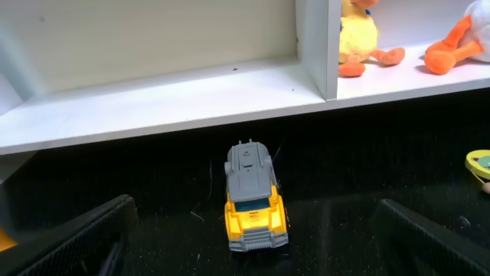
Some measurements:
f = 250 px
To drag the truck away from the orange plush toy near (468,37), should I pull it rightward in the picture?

no

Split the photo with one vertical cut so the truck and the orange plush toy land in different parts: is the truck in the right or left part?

left

